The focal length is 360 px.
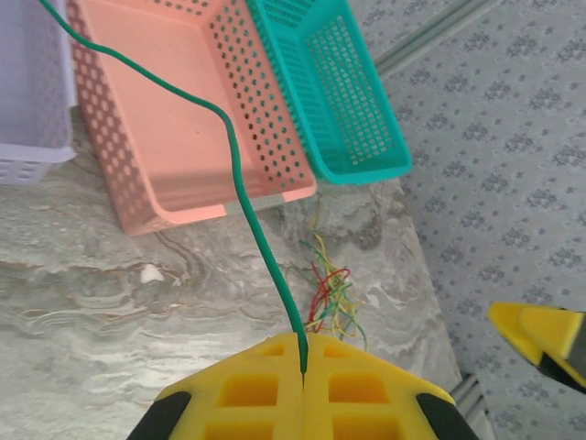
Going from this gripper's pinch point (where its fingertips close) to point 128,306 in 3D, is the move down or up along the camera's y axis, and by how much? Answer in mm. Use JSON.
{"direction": "down", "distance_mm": 41}

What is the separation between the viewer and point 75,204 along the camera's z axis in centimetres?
31.1

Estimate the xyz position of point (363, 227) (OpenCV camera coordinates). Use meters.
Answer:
(0.116, 0.013, 0.626)

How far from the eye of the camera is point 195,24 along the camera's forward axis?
1.558ft

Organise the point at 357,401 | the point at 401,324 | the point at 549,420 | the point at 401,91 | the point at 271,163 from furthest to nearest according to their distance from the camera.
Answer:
the point at 401,91 > the point at 549,420 > the point at 401,324 > the point at 271,163 > the point at 357,401

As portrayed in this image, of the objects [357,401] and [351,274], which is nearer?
[357,401]

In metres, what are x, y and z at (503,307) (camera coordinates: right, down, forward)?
(0.195, 0.082, 0.338)

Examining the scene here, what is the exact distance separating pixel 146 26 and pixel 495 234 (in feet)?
2.318

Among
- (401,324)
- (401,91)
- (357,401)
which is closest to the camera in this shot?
(357,401)

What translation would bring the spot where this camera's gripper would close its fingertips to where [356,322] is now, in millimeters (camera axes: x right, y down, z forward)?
(86, 115, 437)

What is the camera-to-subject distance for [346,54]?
0.627m

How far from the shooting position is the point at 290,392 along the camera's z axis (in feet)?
0.210

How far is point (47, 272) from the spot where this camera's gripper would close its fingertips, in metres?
0.274

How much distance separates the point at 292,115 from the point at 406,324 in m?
0.416

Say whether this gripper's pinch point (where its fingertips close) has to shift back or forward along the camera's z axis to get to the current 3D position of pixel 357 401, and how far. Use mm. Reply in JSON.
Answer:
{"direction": "back", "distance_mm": 21}

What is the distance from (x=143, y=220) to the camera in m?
0.294

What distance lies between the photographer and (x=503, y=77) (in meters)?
0.709

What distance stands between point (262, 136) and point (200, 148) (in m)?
0.080

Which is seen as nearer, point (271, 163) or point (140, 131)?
point (140, 131)

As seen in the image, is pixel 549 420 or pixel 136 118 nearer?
pixel 136 118

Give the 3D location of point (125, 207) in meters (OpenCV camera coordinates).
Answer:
(-0.149, -0.011, 0.312)

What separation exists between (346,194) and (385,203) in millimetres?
125

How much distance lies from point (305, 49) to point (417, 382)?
0.691 m

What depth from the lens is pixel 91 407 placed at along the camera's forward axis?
273 mm

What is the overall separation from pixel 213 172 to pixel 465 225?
22.58 inches

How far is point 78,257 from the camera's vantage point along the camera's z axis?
300 millimetres

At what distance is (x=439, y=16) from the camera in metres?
0.754
